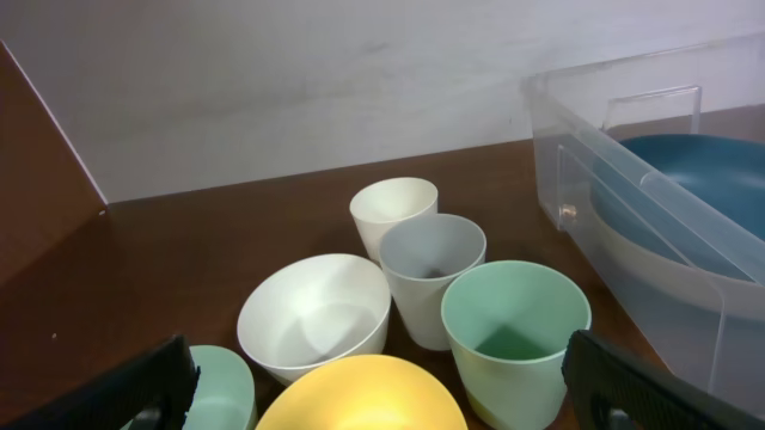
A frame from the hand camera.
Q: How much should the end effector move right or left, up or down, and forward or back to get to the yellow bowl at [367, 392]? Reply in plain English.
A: 0.4 inches left, 5.4 inches down and 3.9 inches forward in the gripper frame.
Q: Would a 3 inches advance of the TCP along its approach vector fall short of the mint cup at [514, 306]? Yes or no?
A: Yes
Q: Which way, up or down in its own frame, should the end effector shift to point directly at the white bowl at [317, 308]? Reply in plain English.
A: In the gripper frame, pointing straight at the white bowl at [317, 308] requires the gripper to move down.
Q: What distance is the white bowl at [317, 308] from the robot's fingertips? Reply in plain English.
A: 10.8 inches.
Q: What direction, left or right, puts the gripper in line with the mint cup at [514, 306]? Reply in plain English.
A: Right.
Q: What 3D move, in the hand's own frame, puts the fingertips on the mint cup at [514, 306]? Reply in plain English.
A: Using the gripper's own axes, the move from the fingertips to the mint cup at [514, 306] is 3.4 inches right, 3.7 inches down and 5.2 inches forward.
